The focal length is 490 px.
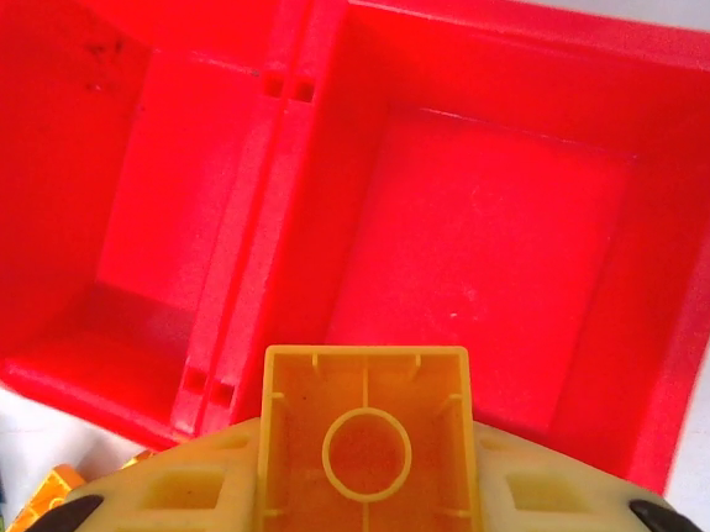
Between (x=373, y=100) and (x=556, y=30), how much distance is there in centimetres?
7.1

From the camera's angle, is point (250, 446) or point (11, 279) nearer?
point (250, 446)

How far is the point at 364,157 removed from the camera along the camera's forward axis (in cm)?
18.8

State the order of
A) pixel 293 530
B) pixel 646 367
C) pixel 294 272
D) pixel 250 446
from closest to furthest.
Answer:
pixel 293 530
pixel 250 446
pixel 646 367
pixel 294 272

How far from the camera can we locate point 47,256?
211mm

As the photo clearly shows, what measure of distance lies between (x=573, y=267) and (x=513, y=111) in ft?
0.210

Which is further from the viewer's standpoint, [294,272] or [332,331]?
[332,331]

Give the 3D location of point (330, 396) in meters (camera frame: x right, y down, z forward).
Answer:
(-0.004, 0.022, 0.081)

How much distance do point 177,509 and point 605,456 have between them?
0.387 ft

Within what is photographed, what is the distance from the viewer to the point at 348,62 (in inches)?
5.71

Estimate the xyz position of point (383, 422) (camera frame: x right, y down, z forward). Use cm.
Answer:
(0.4, 2.4, 7.4)

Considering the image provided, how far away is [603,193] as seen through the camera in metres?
0.183

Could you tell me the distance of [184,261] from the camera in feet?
0.752

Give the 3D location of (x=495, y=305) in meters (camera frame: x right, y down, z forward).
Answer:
(0.056, 0.016, 0.194)

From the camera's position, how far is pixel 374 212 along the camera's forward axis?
0.673 feet

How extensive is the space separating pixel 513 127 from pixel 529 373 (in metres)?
0.097

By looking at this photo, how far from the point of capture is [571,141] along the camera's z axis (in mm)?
184

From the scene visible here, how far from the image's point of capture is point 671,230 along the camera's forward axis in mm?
132

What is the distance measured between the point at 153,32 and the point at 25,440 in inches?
8.90

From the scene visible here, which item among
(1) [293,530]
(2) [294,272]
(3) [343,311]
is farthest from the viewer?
(3) [343,311]

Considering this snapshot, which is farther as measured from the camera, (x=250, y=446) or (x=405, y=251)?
(x=405, y=251)

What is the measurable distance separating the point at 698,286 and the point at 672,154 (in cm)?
5.0

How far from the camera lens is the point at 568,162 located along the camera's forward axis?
7.30 inches
